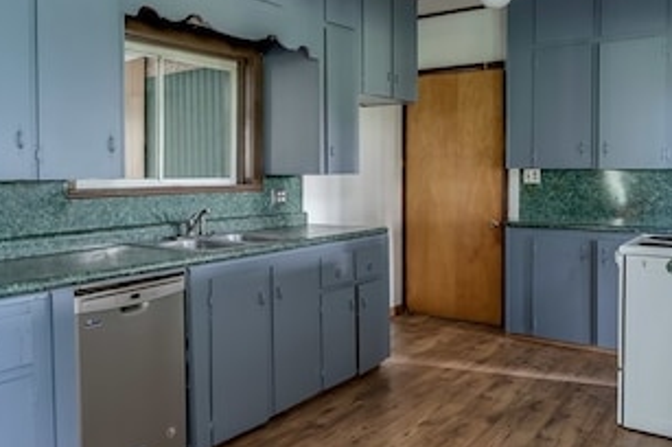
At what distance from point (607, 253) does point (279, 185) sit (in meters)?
2.51

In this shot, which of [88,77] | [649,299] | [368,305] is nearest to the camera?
[88,77]

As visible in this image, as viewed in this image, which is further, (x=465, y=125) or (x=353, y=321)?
(x=465, y=125)

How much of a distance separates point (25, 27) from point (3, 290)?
3.59 feet

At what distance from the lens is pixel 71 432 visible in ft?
7.68

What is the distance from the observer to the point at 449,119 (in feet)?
20.2

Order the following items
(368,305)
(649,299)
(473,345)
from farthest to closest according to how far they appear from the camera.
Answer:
(473,345) → (368,305) → (649,299)

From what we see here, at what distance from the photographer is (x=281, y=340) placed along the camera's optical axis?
11.8 ft

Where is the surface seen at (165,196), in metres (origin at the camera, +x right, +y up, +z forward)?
(-0.98, 0.16, 3.63)

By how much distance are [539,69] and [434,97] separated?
0.91 metres

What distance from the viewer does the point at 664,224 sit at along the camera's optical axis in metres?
5.52

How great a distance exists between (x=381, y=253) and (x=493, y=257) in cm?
175

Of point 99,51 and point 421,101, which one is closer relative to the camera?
point 99,51

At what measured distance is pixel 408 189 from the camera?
6.35m

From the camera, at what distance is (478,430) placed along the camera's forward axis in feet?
12.2

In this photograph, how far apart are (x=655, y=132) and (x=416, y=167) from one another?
6.01 feet

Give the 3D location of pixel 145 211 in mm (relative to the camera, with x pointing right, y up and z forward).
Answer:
(-1057, 65, 3496)

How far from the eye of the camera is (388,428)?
12.0 feet

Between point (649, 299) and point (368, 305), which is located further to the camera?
point (368, 305)

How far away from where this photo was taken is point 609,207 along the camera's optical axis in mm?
5745

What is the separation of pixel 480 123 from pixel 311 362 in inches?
121

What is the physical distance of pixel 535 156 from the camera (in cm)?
573

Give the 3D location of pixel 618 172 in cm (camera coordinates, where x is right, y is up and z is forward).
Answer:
(214, 43, 571)
